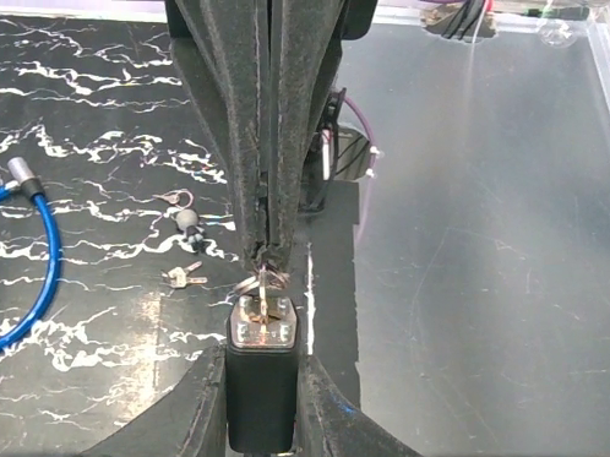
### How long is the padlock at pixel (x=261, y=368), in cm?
about 3.9cm

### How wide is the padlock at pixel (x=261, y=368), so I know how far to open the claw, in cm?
about 1.7cm

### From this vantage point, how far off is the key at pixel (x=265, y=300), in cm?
about 13.2cm

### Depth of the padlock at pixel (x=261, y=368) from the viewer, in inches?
about 5.0in

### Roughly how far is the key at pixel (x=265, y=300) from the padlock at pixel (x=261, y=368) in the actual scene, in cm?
about 1.7cm

